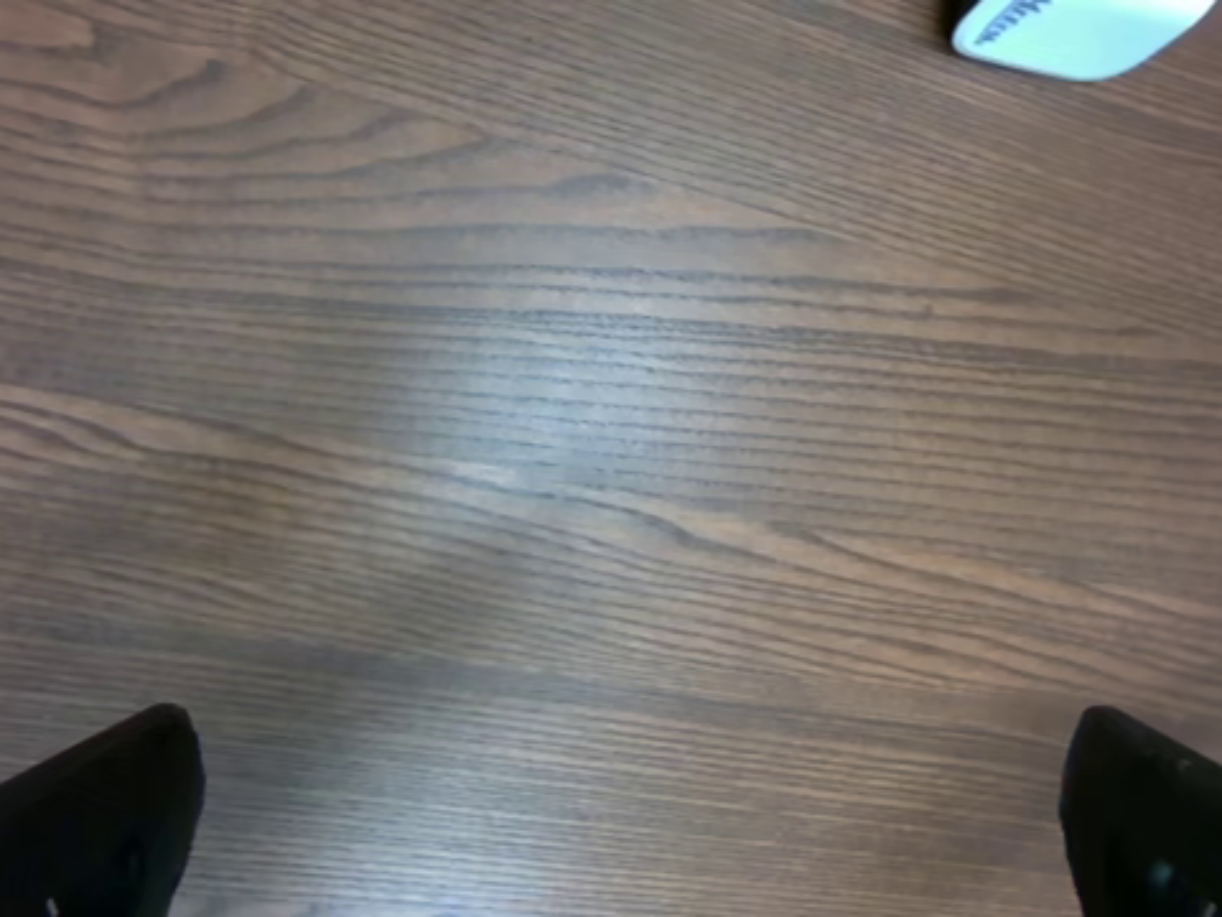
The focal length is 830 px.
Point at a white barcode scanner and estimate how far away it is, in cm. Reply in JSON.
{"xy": [1075, 39], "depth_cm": 32.8}
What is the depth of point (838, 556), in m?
0.341
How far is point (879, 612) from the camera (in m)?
0.346
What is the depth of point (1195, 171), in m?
0.384
